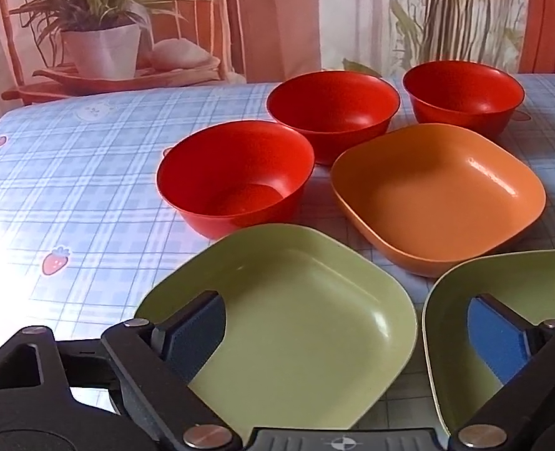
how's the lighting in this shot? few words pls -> Bright, with glare at left
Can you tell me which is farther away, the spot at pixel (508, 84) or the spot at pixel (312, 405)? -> The spot at pixel (508, 84).
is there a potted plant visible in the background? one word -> Yes
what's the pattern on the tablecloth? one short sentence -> It has a light blue and white plaid pattern with a few strawberry prints.
